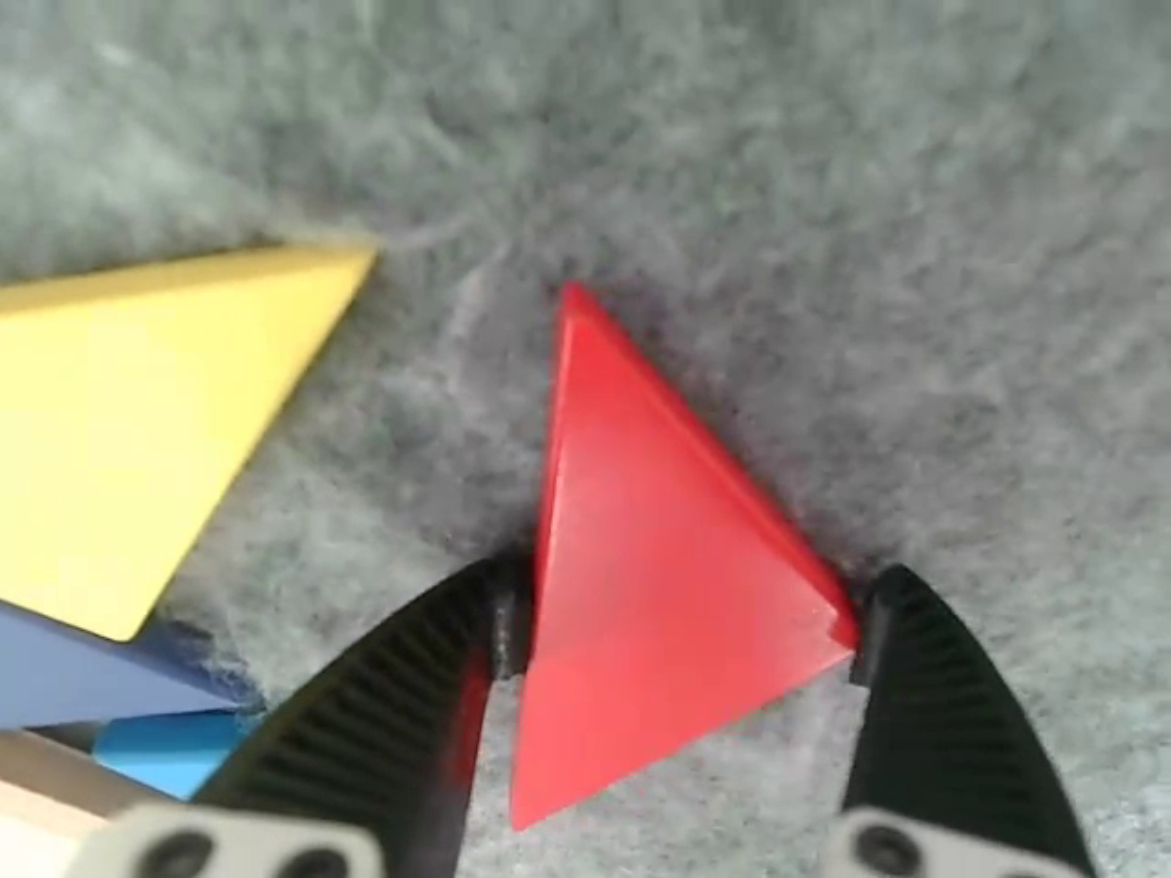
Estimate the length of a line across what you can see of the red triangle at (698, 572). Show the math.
Real span ~ 4.3 cm
Edges: (538, 555), (839, 587)
Span in pixels = sqrt((839 - 538)**2 + (587 - 555)**2) = 303 px
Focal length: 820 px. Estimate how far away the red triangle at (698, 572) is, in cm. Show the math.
Depth = focal length * real span / span in pixels = 820 * 4.3 / 303 = 11.6 cm
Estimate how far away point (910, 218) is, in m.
0.093
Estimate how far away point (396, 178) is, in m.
0.091
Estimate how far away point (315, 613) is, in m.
0.129
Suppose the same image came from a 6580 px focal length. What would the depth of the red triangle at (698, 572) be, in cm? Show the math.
Depth = focal length * real span / span in pixels = 6580 * 4.3 / 303 = 93.4 cm
